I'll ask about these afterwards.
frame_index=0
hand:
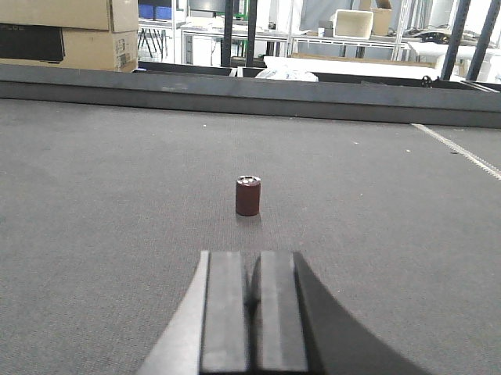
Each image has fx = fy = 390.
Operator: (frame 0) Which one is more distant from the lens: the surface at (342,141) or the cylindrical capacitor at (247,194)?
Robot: the surface at (342,141)
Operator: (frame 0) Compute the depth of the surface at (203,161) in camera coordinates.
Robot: 61.9 centimeters
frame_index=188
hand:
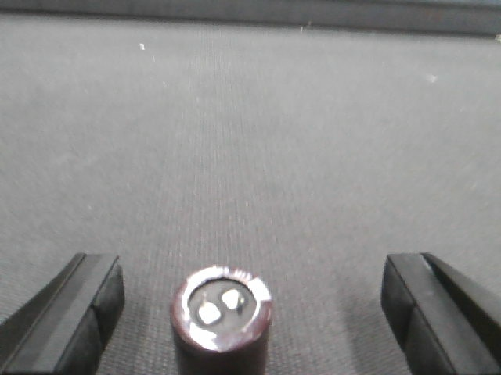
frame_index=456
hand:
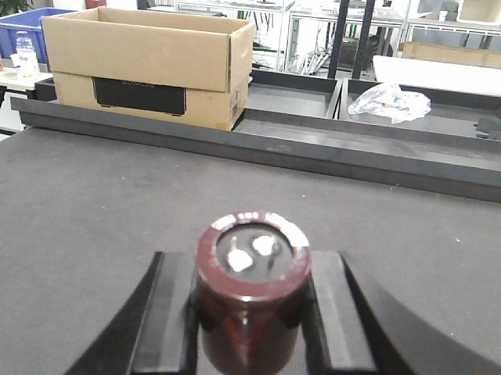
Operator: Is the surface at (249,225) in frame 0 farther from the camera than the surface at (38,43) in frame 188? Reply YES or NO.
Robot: YES
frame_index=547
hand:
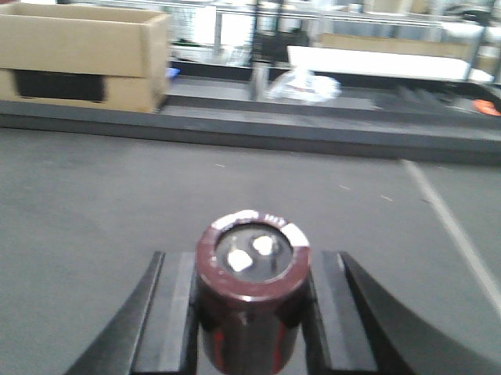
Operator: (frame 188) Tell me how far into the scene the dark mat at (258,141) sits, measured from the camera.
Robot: 25.6 centimeters
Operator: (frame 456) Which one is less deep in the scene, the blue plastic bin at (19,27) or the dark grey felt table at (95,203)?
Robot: the dark grey felt table
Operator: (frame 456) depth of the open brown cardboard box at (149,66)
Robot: 92.9 centimeters
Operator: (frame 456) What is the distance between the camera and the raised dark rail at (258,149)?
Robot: 93.9 centimeters
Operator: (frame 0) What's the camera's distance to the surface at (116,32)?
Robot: 90.1 centimeters
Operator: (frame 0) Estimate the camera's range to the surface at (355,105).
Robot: 90.6 centimeters
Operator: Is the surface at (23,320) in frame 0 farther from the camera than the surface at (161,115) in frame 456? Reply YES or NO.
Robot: NO
